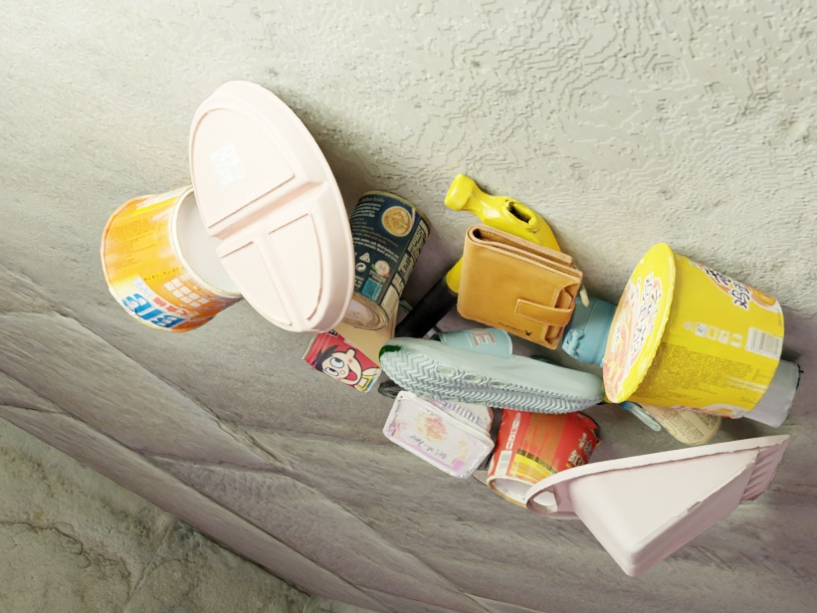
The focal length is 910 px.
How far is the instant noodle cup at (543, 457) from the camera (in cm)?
116.9
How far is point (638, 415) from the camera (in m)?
1.001
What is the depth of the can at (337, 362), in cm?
114.1
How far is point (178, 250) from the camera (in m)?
0.882
